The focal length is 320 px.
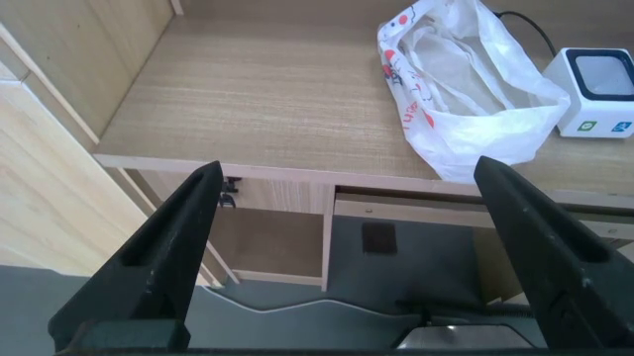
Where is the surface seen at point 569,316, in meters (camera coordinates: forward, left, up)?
(0.078, -0.061, -0.031)

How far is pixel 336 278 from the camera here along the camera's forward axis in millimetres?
1041

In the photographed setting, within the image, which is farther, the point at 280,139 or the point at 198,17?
the point at 198,17

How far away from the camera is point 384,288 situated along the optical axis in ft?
3.359

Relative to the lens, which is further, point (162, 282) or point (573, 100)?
point (573, 100)

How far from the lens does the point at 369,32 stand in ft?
1.879

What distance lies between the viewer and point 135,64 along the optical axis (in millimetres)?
490

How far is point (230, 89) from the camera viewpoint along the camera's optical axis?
18.96 inches

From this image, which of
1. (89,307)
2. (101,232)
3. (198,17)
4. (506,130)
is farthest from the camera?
(101,232)

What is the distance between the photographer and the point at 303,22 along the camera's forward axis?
58.5 cm

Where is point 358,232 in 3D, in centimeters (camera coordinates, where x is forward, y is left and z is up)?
(112.4, -14.4, -16.1)

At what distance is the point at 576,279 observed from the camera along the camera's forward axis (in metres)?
0.075

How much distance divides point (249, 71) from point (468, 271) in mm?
932

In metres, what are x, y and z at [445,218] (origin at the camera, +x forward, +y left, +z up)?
(0.524, -0.207, -0.051)

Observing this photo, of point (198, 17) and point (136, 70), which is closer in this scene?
point (136, 70)

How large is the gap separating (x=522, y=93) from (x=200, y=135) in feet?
1.460

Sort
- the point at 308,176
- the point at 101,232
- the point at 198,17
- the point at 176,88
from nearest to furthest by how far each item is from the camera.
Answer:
the point at 308,176, the point at 176,88, the point at 198,17, the point at 101,232

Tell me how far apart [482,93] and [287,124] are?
29.2 cm

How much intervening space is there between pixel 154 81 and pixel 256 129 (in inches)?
7.39

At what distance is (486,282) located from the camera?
989 millimetres

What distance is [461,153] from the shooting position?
0.355m

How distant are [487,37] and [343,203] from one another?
34.4cm

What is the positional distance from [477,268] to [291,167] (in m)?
0.906
